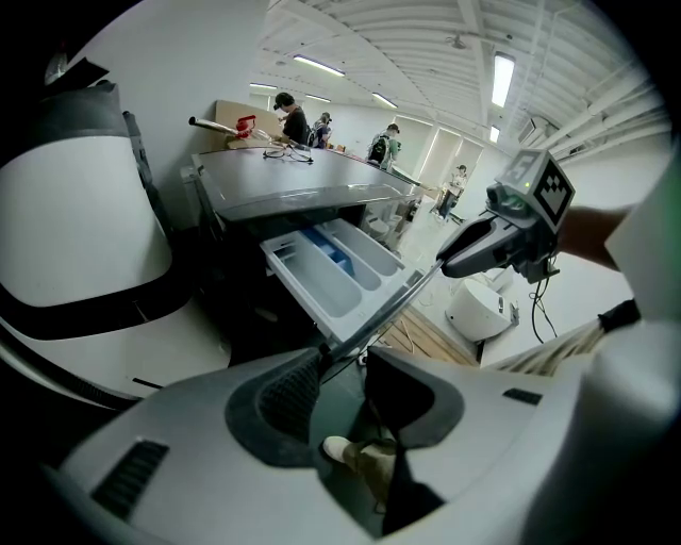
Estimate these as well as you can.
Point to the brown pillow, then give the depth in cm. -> Not found
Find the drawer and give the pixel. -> (329, 271)
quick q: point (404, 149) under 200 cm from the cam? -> No
